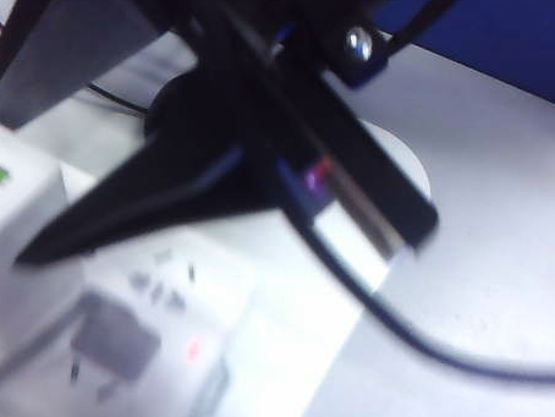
Looking through the camera, the point at 384,181 is about 13.2 cm away.
As the crow flies, the point at 499,393 to the point at 23,184 is 26.6 cm.
The distance between the lens and the point at 23,184 is 15.5 cm.
The estimated depth of the point at 499,393 from the camera is 30.6 cm.
The point at 395,412 and the point at 384,181 sit about 19.5 cm from each other.
